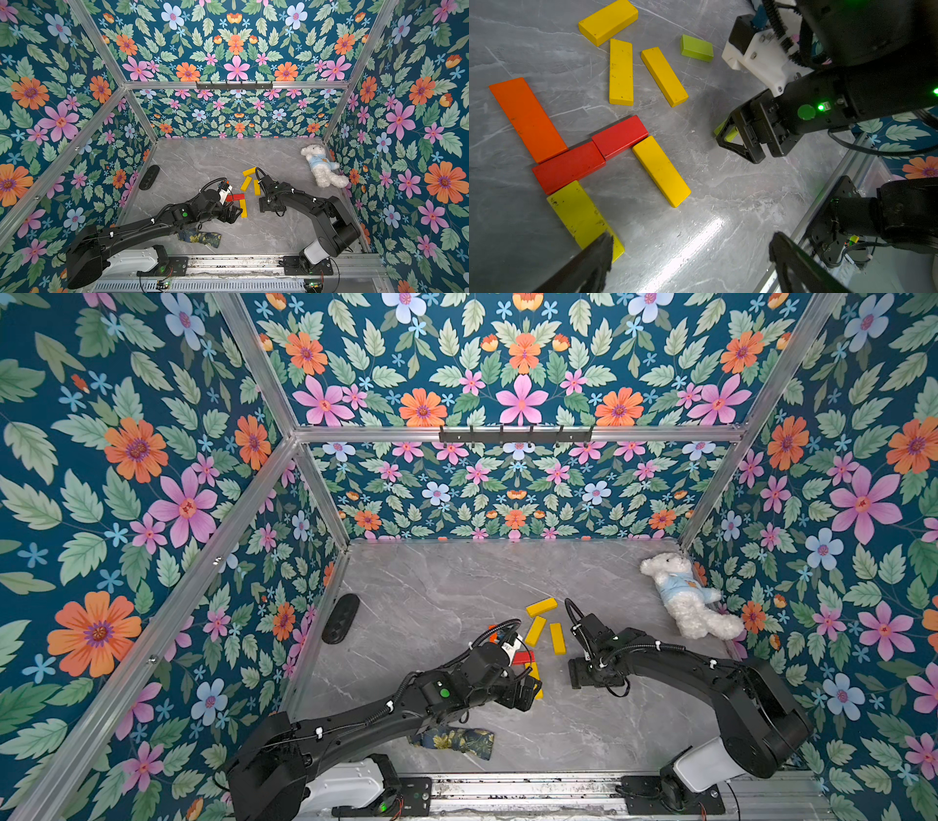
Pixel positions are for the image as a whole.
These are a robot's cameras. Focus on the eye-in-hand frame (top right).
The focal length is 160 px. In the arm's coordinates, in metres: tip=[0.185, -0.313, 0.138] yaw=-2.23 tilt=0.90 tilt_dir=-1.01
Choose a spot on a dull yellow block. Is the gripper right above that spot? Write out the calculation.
Dull yellow block: at (580, 218)
Where the gripper would land: (655, 225)
Offset right in the picture ≈ -0.079 m
Offset up in the picture ≈ 0.009 m
Picture right, in the arm's axes = (cos(yaw), sin(yaw)) = (cos(-2.23), sin(-2.23)) = (-0.612, -0.790)
Picture up, in the arm's axes = (-sin(yaw), cos(yaw)) = (0.790, -0.612)
Move = offset right · picture right + offset up · picture up = -0.079 · (-0.612, -0.790) + 0.009 · (0.790, -0.612) = (0.055, 0.057) m
New position = tip + move = (0.185, -0.313) + (0.055, 0.057) = (0.240, -0.256) m
Distance to move = √(0.055² + 0.057²) = 0.079 m
Lined up (within 0.02 m)? 0.079 ≥ 0.02, so no
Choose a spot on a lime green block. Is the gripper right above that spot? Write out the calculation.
Lime green block: at (697, 48)
Where the gripper would land: (655, 225)
Offset right in the picture ≈ 0.047 m
Offset up in the picture ≈ 0.276 m
Picture right, in the arm's axes = (cos(yaw), sin(yaw)) = (cos(-2.23), sin(-2.23)) = (-0.612, -0.790)
Picture up, in the arm's axes = (-sin(yaw), cos(yaw)) = (0.790, -0.612)
Move = offset right · picture right + offset up · picture up = 0.047 · (-0.612, -0.790) + 0.276 · (0.790, -0.612) = (0.189, -0.206) m
New position = tip + move = (0.185, -0.313) + (0.189, -0.206) = (0.374, -0.519) m
Distance to move = √(0.189² + (-0.206)²) = 0.280 m
Lined up (within 0.02 m)? 0.280 ≥ 0.02, so no
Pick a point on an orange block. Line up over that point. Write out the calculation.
Orange block: at (529, 119)
Where the gripper would land: (655, 225)
Offset right in the picture ≈ -0.143 m
Offset up in the picture ≈ 0.100 m
Picture right, in the arm's axes = (cos(yaw), sin(yaw)) = (cos(-2.23), sin(-2.23)) = (-0.612, -0.790)
Picture up, in the arm's axes = (-sin(yaw), cos(yaw)) = (0.790, -0.612)
Move = offset right · picture right + offset up · picture up = -0.143 · (-0.612, -0.790) + 0.100 · (0.790, -0.612) = (0.167, 0.052) m
New position = tip + move = (0.185, -0.313) + (0.167, 0.052) = (0.352, -0.261) m
Distance to move = √(0.167² + 0.052²) = 0.175 m
Lined up already (within 0.02 m)? 0.175 ≥ 0.02, so no
